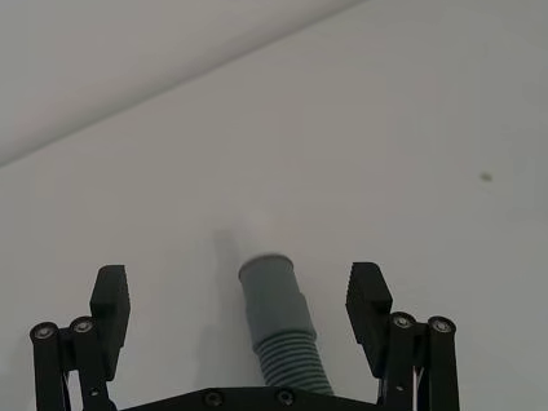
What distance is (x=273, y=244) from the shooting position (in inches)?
9.77

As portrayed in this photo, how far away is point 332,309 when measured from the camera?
0.755 feet

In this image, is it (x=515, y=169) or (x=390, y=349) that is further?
(x=515, y=169)

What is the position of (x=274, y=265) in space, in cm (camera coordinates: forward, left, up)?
(21.4, 0.0, -2.5)

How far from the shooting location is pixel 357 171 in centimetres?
28.3

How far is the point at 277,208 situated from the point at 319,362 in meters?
0.10

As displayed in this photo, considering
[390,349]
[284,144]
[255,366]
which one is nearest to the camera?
[390,349]

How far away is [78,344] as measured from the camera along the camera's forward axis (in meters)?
0.14

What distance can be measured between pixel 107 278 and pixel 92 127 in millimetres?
163

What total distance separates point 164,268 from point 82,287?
3.9 centimetres

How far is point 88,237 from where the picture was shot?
0.793 ft

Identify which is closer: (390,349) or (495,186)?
(390,349)

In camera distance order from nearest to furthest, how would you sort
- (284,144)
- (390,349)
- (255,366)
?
(390,349) → (255,366) → (284,144)

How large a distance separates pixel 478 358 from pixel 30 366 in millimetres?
190

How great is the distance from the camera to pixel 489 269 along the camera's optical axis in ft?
0.83

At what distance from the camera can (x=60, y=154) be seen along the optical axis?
276mm

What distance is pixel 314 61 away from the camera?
341 mm

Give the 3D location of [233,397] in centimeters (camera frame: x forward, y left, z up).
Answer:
(11.5, 0.9, -4.4)

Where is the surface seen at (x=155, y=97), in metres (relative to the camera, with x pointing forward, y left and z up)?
(0.311, 0.073, 0.067)

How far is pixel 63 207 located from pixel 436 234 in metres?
0.19

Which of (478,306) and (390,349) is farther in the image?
(478,306)

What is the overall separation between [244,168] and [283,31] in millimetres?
137

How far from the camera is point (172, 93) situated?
31.4cm
